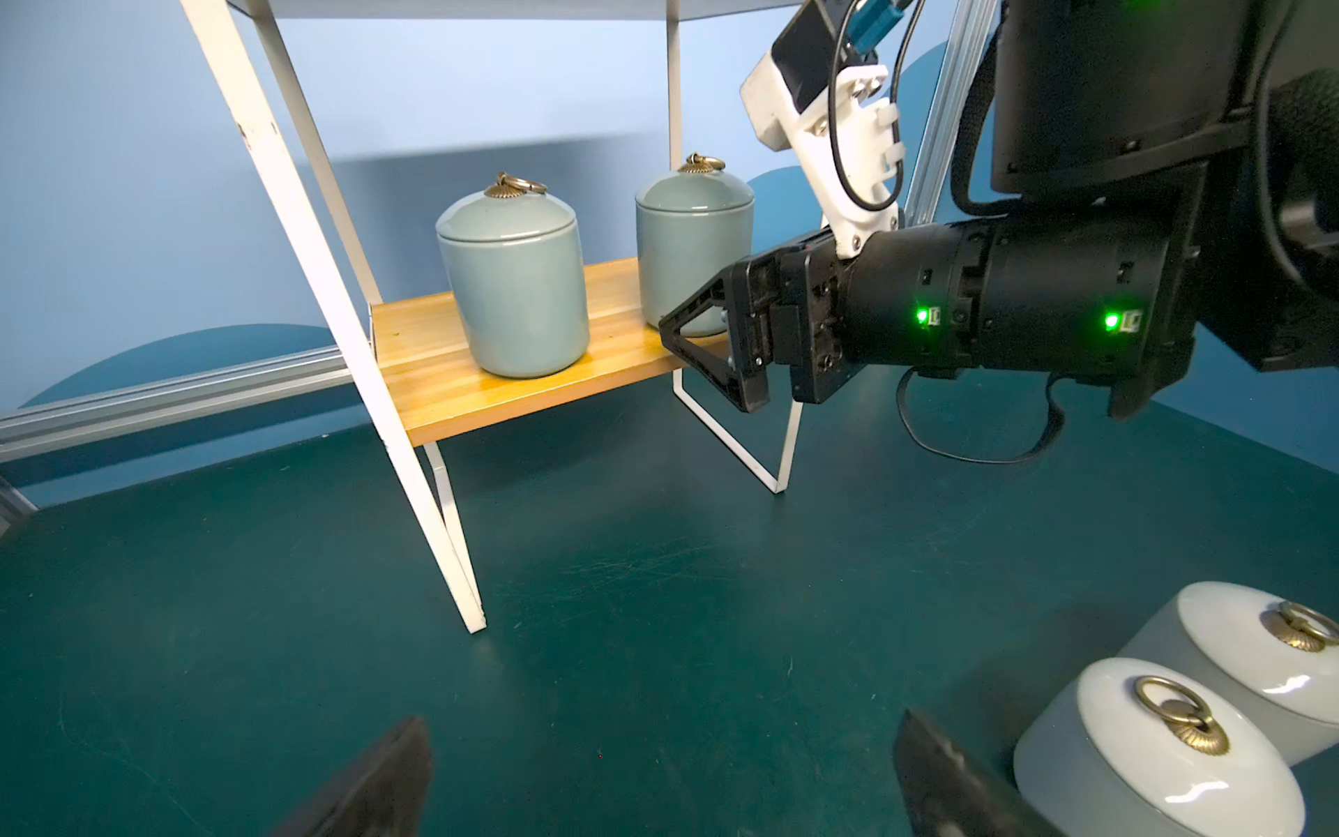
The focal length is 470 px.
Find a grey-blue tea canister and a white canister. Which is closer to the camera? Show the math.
Grey-blue tea canister: at (509, 242), depth ≈ 23.0 cm
White canister: at (1118, 771), depth ≈ 19.1 cm
Compare the depths: 19.1 < 23.0
Closer: white canister
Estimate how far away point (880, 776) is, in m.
0.259
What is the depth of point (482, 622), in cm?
32.5
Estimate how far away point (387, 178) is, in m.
0.461
